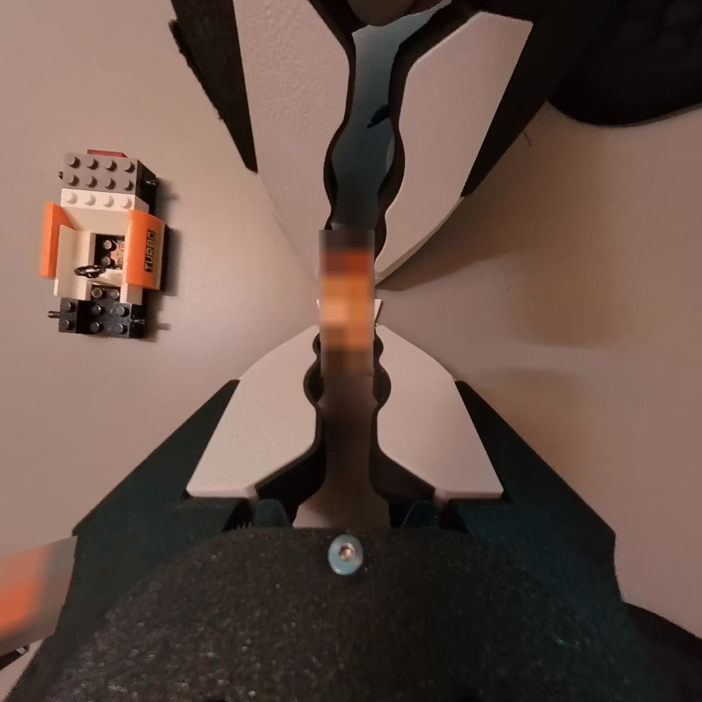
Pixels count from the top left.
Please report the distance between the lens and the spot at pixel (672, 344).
14.8 cm

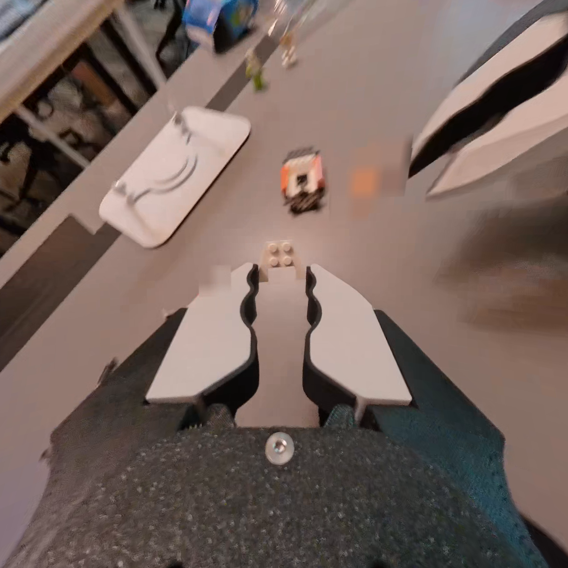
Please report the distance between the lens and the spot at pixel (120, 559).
3.6 cm

